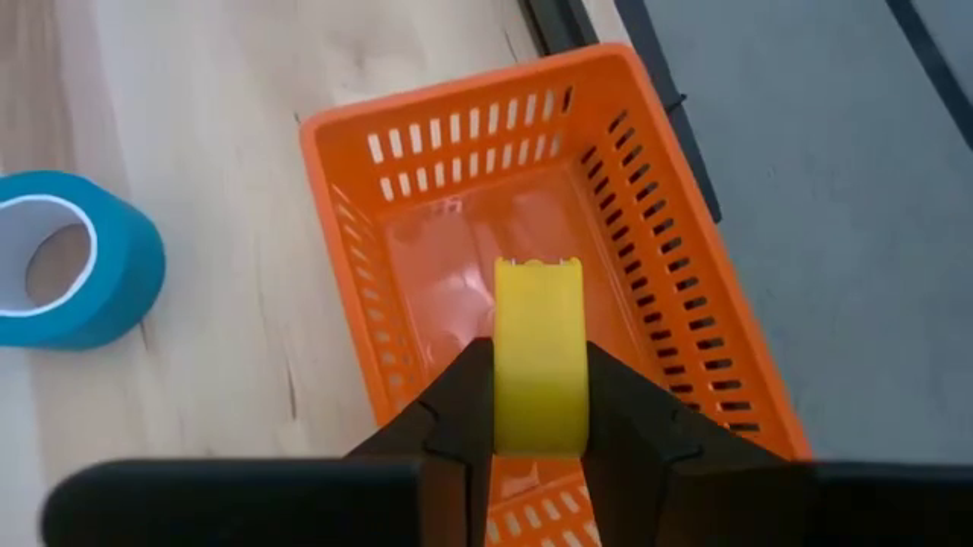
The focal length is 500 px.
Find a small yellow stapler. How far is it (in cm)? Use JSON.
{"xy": [541, 357], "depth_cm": 8.8}
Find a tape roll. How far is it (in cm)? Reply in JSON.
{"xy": [69, 260], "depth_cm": 18.9}
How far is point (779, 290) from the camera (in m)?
1.122
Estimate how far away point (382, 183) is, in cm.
19.7
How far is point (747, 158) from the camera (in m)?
1.195
